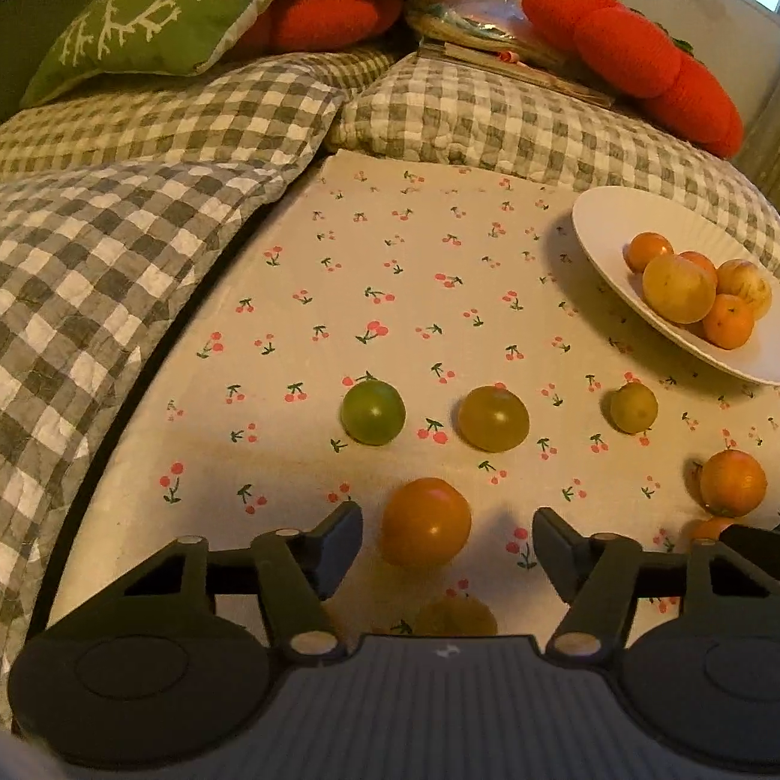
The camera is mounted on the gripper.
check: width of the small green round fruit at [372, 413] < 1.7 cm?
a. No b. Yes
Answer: a. No
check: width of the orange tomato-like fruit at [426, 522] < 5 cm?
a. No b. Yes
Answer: b. Yes
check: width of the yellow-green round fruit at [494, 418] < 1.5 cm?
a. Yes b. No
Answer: b. No
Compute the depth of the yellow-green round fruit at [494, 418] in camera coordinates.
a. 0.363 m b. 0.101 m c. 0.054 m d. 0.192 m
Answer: d. 0.192 m
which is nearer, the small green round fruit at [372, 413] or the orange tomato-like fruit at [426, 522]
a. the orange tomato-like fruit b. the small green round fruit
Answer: a. the orange tomato-like fruit
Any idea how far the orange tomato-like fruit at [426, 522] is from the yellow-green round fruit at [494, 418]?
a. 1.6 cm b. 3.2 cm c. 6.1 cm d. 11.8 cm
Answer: c. 6.1 cm
